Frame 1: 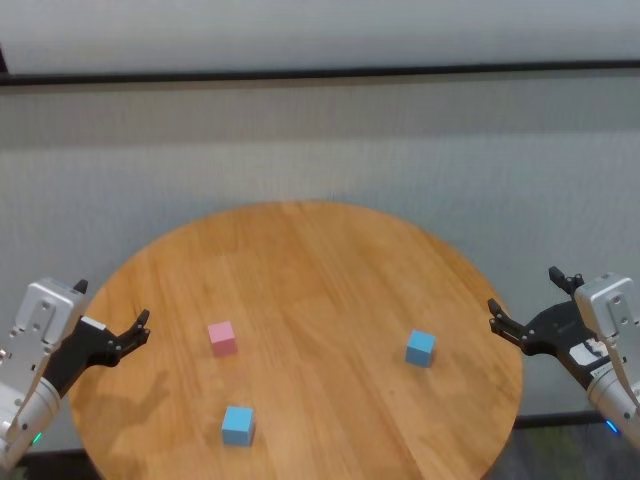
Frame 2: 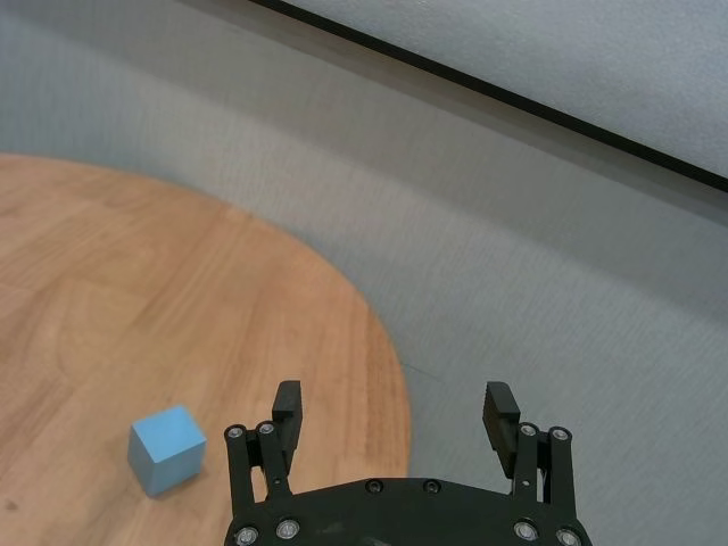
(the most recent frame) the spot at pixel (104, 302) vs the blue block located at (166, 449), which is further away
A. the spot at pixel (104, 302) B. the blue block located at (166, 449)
A
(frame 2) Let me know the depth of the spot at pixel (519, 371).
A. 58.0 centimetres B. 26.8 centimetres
A
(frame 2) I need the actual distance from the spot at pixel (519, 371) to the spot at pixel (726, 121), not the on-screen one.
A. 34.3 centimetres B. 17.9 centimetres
A
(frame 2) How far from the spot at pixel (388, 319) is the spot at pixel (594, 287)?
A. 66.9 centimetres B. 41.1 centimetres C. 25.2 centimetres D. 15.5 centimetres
C
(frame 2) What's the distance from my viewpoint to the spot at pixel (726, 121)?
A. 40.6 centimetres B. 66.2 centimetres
A
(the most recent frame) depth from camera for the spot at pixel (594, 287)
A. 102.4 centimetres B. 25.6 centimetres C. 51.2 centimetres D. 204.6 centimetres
C
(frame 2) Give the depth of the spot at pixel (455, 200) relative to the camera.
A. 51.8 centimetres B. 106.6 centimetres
A
